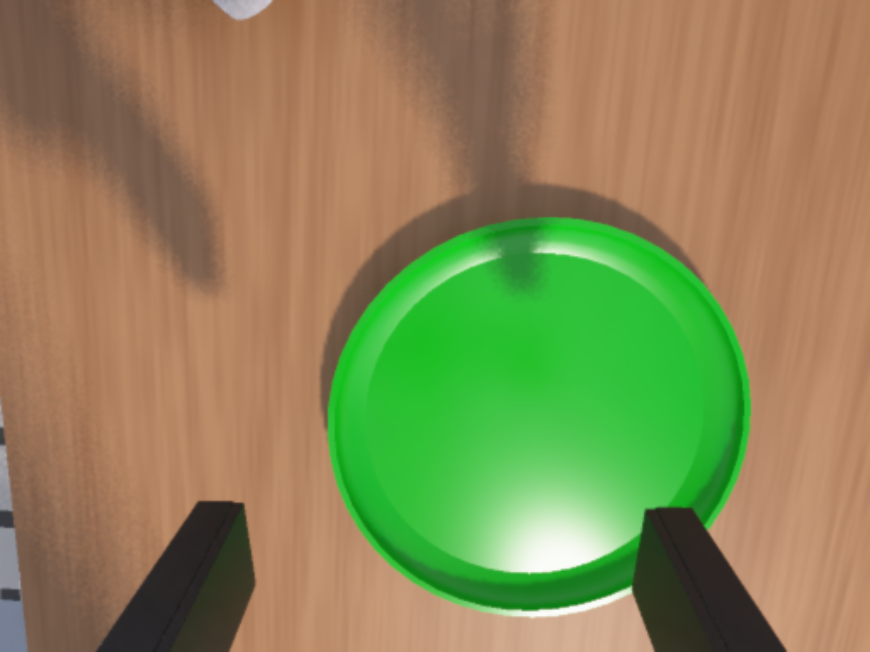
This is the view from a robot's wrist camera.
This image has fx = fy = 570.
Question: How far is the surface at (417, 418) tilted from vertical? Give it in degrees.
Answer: 90°

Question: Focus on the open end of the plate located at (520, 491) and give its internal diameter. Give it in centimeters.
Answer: 12.7 centimeters

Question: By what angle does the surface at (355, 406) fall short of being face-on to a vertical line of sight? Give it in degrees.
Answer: 25°

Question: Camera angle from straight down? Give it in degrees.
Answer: 12°

